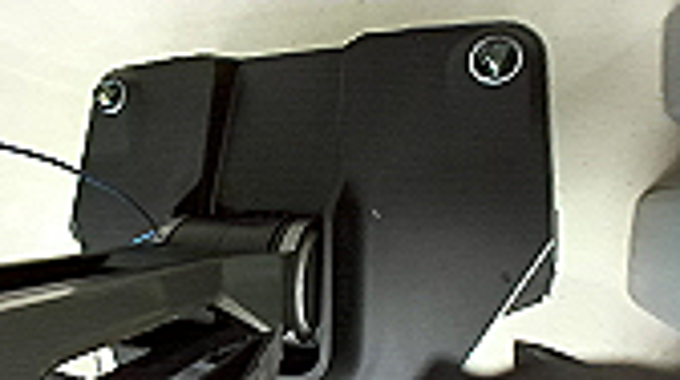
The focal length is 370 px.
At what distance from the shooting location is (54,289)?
0.180 meters

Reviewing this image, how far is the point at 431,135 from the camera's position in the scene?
40.7 centimetres

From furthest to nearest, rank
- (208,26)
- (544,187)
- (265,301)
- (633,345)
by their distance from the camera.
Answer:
(208,26) → (633,345) → (544,187) → (265,301)

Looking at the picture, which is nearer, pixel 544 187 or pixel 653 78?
pixel 544 187

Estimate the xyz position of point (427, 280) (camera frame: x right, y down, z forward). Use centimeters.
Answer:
(9.3, 9.7, 38.5)

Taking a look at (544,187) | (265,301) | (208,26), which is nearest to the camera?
(265,301)

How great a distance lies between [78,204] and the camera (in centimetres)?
55.4

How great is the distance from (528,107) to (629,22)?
0.402 meters

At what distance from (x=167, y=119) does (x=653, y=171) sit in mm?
747

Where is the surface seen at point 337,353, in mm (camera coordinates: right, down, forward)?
(-1, 175, 387)

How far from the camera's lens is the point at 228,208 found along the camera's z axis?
50.3 cm

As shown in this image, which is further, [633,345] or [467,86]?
[633,345]

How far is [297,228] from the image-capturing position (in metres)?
0.360

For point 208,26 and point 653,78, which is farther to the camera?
point 208,26

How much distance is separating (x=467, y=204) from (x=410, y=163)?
7.5 centimetres

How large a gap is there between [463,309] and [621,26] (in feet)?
1.877

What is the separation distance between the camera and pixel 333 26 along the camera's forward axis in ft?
2.481

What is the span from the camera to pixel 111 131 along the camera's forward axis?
555 mm

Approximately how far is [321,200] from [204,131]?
0.637ft

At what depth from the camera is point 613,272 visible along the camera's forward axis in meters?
0.582

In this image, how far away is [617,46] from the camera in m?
0.601

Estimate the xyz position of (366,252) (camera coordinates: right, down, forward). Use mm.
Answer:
(30, 70, 401)

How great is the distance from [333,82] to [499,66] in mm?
209
